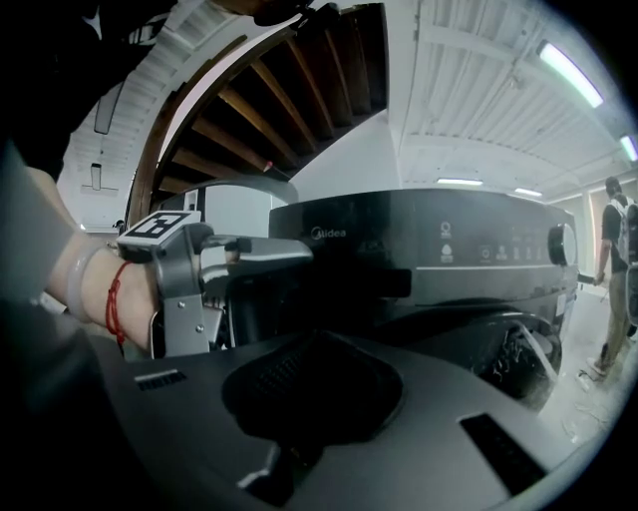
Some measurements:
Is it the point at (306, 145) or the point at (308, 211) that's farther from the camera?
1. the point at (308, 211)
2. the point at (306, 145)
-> 2
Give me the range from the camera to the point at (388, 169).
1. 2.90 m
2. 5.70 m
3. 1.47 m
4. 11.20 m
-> 3
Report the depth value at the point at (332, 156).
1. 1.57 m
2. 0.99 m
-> 1
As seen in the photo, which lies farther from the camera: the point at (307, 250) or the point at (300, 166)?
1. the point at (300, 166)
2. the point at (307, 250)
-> 1
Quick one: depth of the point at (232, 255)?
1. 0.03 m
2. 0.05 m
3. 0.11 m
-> 3
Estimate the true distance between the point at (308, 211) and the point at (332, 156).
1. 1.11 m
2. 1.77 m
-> 2
